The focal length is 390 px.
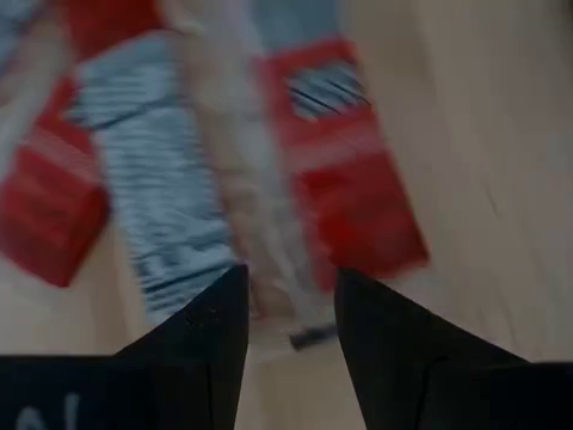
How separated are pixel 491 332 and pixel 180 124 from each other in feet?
0.43

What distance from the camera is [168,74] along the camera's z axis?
138mm

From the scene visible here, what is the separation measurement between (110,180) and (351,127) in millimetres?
90

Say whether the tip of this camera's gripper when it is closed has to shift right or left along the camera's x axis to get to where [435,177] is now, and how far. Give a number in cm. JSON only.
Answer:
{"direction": "right", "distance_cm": 5.3}

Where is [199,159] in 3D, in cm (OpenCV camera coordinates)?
(-3.1, -1.9, 13.4)

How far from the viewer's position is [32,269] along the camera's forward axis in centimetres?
14.3

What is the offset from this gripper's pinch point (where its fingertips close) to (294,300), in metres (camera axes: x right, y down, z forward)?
(-0.001, 0.008, 0.018)

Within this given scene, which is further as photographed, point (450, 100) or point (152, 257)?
point (450, 100)

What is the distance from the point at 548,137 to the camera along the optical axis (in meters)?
0.15

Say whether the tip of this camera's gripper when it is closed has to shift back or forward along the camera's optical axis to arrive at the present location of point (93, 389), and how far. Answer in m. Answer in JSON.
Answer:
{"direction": "back", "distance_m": 0.077}

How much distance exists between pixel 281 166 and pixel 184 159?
1.35 inches

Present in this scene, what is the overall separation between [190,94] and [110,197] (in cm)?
5.0

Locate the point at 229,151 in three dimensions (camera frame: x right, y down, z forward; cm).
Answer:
(-2.0, -2.2, 13.4)

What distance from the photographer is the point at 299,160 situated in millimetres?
130

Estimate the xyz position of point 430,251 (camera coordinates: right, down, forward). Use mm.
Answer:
(53, 13, 146)

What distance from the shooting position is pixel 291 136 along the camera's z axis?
0.13 meters

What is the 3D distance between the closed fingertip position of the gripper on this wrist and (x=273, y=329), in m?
0.03

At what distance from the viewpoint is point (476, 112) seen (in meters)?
0.15

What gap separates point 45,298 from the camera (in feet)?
0.47

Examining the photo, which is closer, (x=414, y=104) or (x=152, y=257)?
(x=152, y=257)

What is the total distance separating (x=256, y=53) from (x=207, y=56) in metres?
0.02

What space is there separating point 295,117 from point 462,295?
0.09m

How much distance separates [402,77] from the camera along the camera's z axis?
0.516ft

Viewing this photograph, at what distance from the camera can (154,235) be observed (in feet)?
0.44
